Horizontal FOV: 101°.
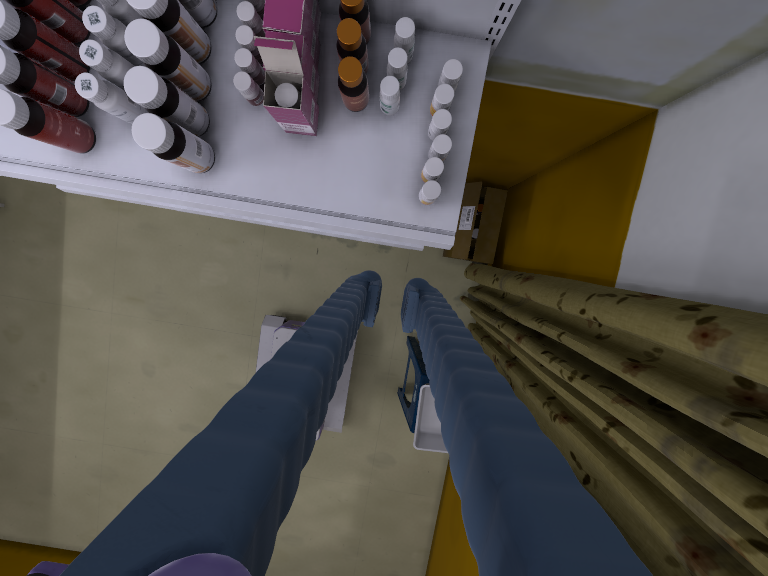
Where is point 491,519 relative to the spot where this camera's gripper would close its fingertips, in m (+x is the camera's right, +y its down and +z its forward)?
(0.019, 0.045, -0.226)

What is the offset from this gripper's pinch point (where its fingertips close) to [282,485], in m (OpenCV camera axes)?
(-0.033, 0.038, -0.224)

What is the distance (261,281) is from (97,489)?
1.64 metres

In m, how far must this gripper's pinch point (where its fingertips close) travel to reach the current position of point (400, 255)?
1.44

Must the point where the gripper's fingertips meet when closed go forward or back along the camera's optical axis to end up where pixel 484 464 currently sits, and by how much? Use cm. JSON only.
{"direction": "back", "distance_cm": 21.8}

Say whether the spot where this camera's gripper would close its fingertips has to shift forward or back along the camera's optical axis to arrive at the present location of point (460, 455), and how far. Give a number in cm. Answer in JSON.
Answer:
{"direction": "back", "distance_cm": 19.8}

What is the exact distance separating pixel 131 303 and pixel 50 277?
46.8cm

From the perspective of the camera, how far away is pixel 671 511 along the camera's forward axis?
1.638 feet

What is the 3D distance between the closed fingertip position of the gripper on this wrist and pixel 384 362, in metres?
1.55

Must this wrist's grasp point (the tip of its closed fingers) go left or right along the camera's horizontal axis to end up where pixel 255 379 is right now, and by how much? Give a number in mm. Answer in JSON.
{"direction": "left", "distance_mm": 48}

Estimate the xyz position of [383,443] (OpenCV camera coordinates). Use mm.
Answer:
(-3, 912, 1853)

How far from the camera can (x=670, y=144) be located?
2.179ft

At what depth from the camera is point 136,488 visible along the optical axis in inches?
75.00

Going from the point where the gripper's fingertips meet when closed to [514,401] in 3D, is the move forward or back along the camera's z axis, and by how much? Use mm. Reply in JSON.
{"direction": "back", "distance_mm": 192}

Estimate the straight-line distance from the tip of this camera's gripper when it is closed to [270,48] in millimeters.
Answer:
368

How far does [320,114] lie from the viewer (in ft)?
1.76

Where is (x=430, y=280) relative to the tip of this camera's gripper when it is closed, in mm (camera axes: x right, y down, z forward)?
(249, -53, 1439)

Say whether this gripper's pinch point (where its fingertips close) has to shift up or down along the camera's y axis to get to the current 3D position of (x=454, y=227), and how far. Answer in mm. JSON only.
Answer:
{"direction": "up", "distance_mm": 118}

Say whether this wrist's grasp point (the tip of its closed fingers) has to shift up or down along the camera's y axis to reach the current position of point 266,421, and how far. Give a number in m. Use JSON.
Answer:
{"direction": "down", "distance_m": 0.023}

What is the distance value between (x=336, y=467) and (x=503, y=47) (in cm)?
204.9
